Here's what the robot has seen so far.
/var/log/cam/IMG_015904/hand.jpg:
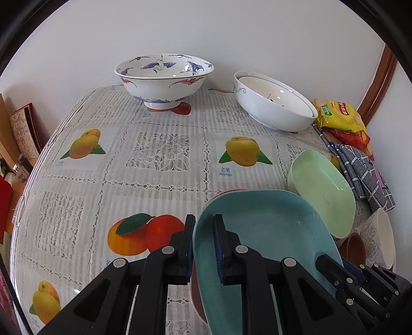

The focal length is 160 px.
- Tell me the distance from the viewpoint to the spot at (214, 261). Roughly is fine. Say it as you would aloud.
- twelve centimetres
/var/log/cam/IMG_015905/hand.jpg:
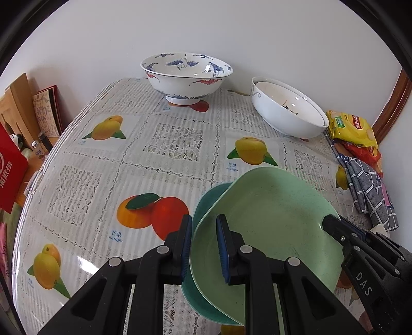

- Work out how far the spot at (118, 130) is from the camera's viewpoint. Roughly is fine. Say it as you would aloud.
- twenty-three centimetres
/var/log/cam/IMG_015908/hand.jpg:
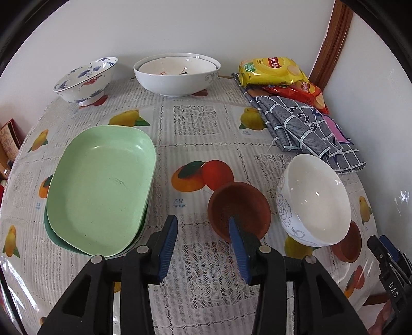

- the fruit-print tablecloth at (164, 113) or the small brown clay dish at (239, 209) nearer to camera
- the small brown clay dish
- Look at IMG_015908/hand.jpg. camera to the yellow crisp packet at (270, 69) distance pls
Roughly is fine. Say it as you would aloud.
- thirty-one centimetres
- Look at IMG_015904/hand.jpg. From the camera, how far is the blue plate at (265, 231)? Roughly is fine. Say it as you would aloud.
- fourteen centimetres
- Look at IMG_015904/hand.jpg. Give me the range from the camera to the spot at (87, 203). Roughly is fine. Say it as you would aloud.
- fifteen centimetres
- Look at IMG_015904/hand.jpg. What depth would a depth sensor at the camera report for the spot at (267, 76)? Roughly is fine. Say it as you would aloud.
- thirty-three centimetres
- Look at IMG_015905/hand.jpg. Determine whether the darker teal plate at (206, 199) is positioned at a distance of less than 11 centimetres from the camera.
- no
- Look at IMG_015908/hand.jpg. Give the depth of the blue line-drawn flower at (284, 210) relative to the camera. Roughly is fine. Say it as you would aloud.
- fifteen centimetres
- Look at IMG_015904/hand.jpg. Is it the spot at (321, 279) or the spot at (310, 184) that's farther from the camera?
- the spot at (310, 184)
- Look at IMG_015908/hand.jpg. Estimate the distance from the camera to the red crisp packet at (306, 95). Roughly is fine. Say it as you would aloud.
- thirty-two centimetres
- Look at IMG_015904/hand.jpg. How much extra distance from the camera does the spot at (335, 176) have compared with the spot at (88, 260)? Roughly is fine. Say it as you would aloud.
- eleven centimetres
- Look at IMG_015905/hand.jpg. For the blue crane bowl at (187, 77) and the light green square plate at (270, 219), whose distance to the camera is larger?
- the blue crane bowl
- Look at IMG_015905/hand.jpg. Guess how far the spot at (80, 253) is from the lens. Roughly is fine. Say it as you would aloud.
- thirteen centimetres
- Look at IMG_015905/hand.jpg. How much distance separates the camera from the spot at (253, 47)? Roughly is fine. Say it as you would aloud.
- twenty-eight centimetres
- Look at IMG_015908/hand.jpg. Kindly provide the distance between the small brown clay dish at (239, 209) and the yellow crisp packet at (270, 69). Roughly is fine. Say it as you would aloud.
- thirty-seven centimetres
